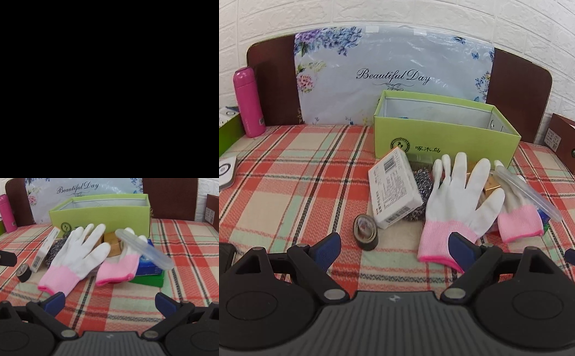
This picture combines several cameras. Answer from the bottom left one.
Query: camera to pixel (x=114, y=328) distance pls
Result: ~176 millimetres.
Query: camera to pixel (x=134, y=296) distance pls
Result: ~216 millimetres.
Query: Which has the lower depth value, pixel (x=31, y=245) or pixel (x=100, y=227)?
Result: Pixel (x=100, y=227).
